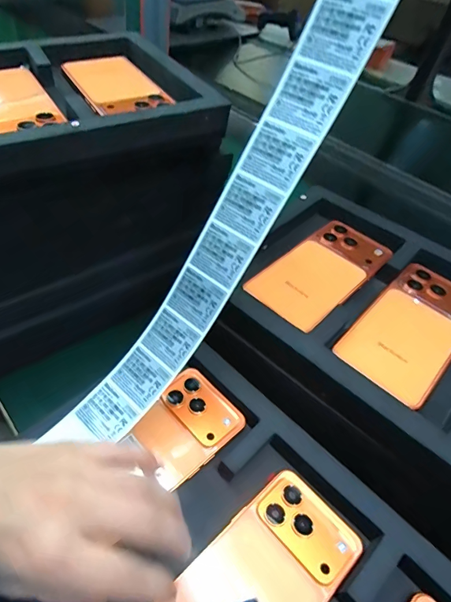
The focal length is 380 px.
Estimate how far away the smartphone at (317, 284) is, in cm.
37.3
